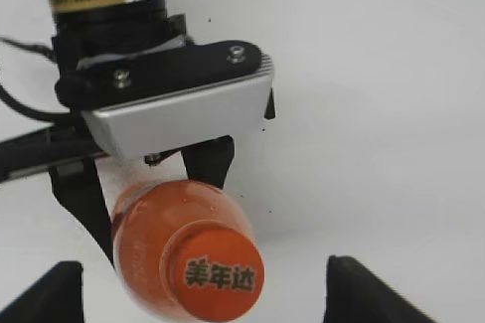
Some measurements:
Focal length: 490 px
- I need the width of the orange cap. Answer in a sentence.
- The real width of the orange cap is roughly 1.1 inches.
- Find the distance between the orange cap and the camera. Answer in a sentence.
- The depth of the orange cap is 5.7 inches.
